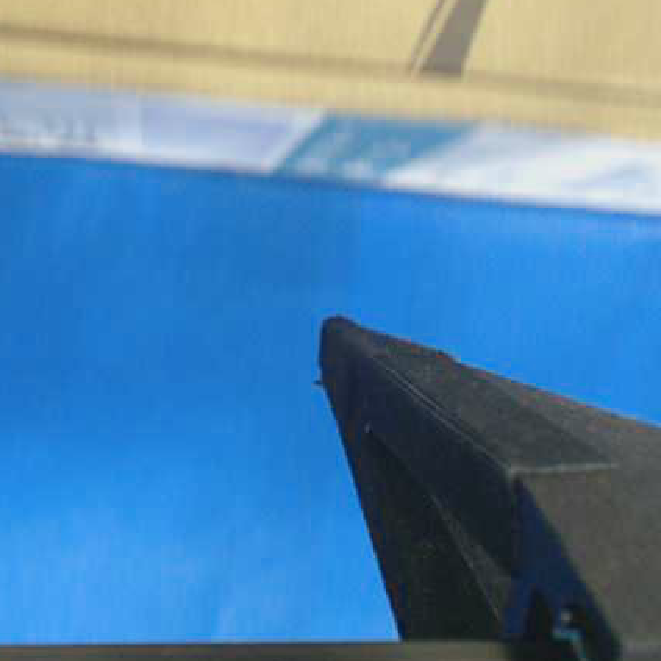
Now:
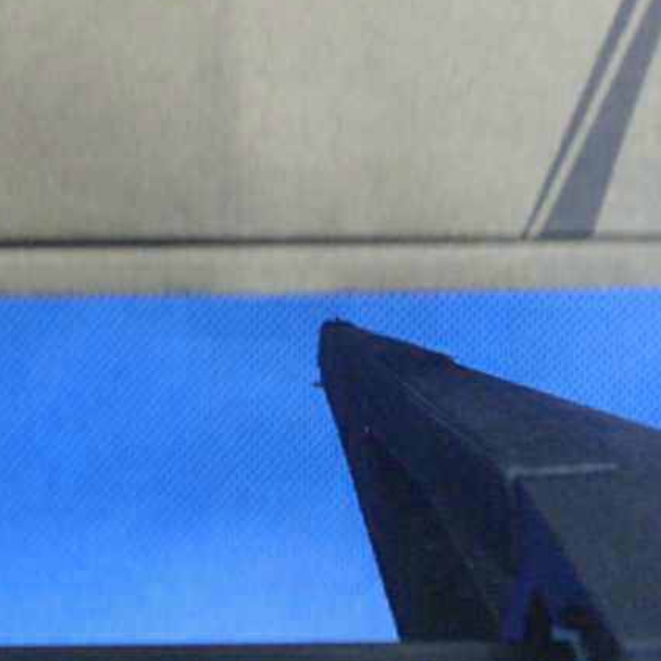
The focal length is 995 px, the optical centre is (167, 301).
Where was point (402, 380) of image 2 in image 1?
on the gripper
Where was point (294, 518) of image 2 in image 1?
[208, 438]
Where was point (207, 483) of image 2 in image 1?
[133, 397]
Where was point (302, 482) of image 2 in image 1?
[218, 405]
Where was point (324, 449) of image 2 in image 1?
[240, 376]
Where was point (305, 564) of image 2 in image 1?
[213, 484]
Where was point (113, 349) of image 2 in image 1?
[64, 264]
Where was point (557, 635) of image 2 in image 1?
on the gripper
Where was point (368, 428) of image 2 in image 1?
on the gripper
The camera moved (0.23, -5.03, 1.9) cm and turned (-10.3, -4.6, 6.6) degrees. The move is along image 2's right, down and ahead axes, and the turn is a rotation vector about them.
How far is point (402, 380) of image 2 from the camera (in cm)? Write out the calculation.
Same point in image 1: it moves with the camera, so can't triangulate
Depth ~ 12.5 cm
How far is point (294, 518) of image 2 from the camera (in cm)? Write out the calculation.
Same point in image 1: (208, 438)
Lens distortion: small
Corrected for the turn = (208, 438) rotated by (10.3, 4.6, -6.6) degrees = (293, 249)
Shift in y = 249 - 518 = -269 px
Pixels from centre = 249 - 301 = -52 px
Depth = (focal length * move down - pixels from centre * move ahead) / shift = (995 * (-5.03) - (-52) * 1.9) / (-269) = (-5004.85 - (-98.8)) / (-269) = -4906.05 / (-269) = 18.2 cm
